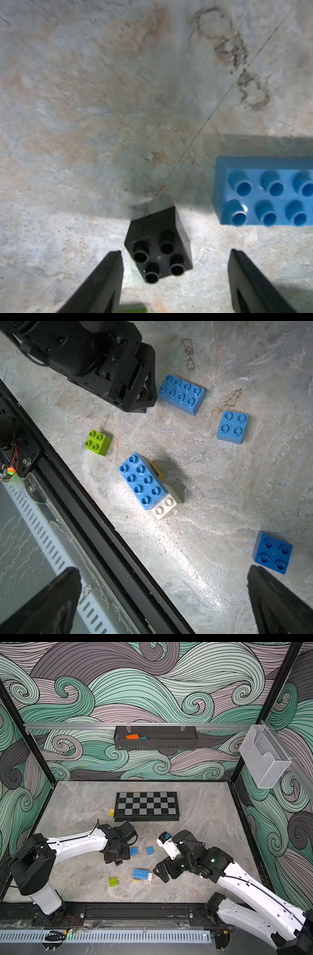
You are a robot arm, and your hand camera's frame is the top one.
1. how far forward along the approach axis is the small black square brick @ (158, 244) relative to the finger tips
About 6 mm.
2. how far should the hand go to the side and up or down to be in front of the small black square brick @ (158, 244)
9 mm to the left / 4 mm up.
